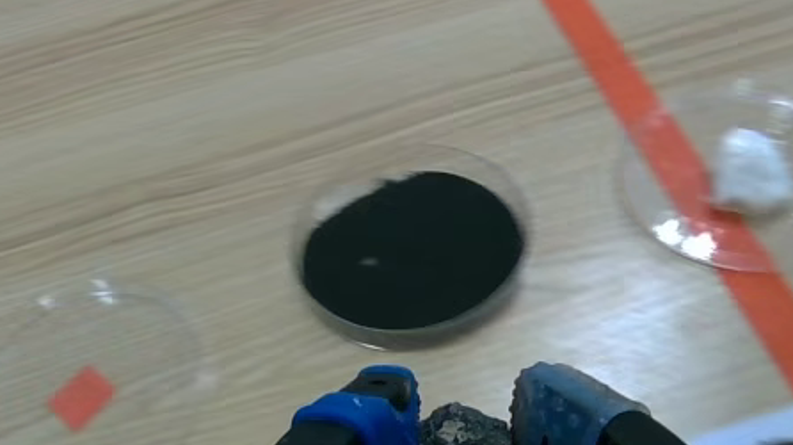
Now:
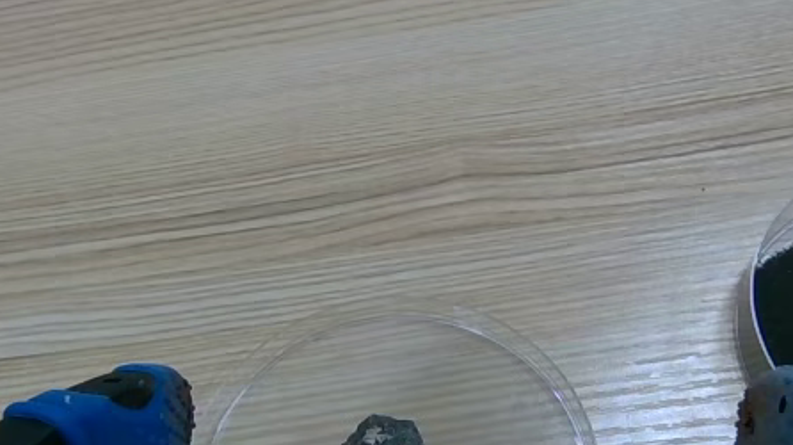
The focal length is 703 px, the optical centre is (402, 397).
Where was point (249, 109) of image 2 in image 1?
[2, 179]
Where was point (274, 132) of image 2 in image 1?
[19, 192]
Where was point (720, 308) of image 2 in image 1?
[293, 255]
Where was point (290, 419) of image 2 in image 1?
[28, 365]
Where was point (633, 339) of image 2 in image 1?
[240, 281]
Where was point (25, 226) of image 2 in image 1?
out of view
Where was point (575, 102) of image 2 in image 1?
[216, 144]
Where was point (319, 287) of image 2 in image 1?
[47, 284]
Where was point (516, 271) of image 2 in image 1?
[172, 254]
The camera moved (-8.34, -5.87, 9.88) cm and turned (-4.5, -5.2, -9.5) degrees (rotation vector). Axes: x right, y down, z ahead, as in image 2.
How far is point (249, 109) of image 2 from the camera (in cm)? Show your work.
In image 1: (2, 179)
Lens distortion: small
With the camera's turn undone = (2, 179) rotated by (4.5, 5.2, 9.5) degrees = (116, 70)
Disparity in x = 116 - 249 = -133 px
Pixels from centre = 116 - 402 = -286 px
Depth = (focal length * move right - pixels from centre * move ahead) / disparity = (703 * (-8.34) - (-286) * 9.88) / (-133) = (-5863.02 - (-2825.68)) / (-133) = -3037.34 / (-133) = 22.8 cm
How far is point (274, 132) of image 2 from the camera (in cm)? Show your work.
In image 1: (19, 192)
Lens distortion: small
With the camera's turn undone = (19, 192) rotated by (4.5, 5.2, 9.5) degrees = (130, 86)
Disparity in x = 130 - 274 = -144 px
Pixels from centre = 130 - 402 = -272 px
Depth = (focal length * move right - pixels from centre * move ahead) / disparity = (703 * (-8.34) - (-272) * 9.88) / (-144) = (-5863.02 - (-2687.36)) / (-144) = -3175.66 / (-144) = 22.1 cm
